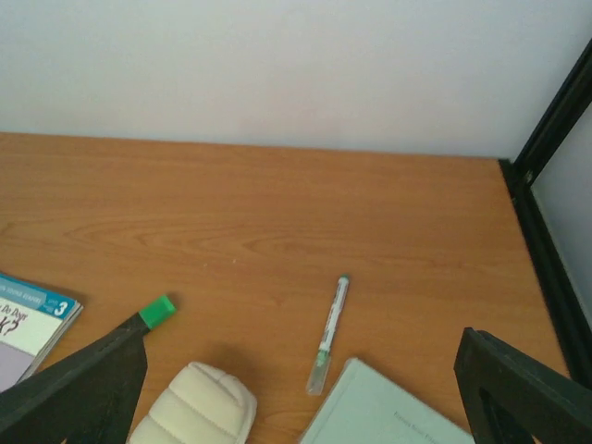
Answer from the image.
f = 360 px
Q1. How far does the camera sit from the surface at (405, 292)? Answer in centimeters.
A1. 41.3 cm.

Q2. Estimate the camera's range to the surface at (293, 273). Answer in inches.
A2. 17.0 in.

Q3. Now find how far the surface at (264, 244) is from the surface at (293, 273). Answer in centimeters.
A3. 5.7 cm.

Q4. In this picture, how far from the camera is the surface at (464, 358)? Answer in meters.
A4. 0.090 m.

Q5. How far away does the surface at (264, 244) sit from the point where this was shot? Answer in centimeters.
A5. 45.9 cm.

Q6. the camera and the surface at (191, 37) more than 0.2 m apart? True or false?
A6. True.

